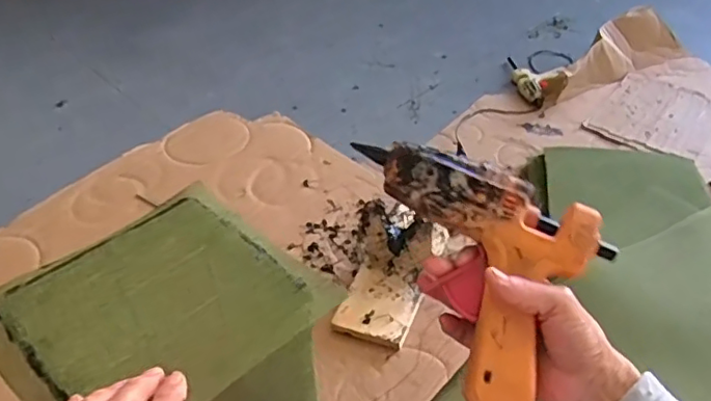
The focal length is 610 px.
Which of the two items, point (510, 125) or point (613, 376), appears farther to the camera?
point (510, 125)

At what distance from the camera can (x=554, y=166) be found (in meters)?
1.188

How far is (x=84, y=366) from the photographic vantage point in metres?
0.366

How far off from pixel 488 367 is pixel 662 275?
0.703 meters

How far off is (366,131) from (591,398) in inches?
46.19

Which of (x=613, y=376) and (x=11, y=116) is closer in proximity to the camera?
(x=613, y=376)

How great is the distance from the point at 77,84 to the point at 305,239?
121.1 cm

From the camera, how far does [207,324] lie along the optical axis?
0.382m

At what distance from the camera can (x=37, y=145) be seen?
1.519m

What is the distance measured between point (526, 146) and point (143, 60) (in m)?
1.084

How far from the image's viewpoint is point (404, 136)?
4.895 feet

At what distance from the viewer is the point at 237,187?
84.1cm

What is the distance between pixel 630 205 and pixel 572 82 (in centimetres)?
51.0

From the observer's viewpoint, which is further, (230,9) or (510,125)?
(230,9)

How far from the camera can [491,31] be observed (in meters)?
1.871

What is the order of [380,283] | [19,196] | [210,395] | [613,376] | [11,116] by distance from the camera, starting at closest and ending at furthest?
1. [210,395]
2. [613,376]
3. [380,283]
4. [19,196]
5. [11,116]

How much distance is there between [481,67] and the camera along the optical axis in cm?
170.1

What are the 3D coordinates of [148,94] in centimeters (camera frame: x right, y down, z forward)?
(-51.2, -26.9, 160.9)

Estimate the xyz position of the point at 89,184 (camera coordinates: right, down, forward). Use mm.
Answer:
(-356, -23, 881)

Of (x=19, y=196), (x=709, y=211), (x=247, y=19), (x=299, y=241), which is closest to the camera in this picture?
(x=299, y=241)

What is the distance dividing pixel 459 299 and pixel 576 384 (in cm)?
9.5

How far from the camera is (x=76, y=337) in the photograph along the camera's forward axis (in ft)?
1.253

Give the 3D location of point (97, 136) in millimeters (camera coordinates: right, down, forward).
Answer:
(-597, -151, 1516)
